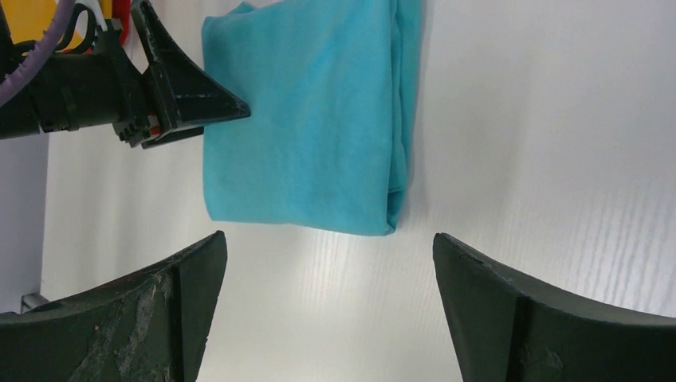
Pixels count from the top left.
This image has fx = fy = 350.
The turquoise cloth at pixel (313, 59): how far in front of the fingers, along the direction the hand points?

7.9 in

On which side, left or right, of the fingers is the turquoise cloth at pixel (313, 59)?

left

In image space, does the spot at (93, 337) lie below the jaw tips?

yes

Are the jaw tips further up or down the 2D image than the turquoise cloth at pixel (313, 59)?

down

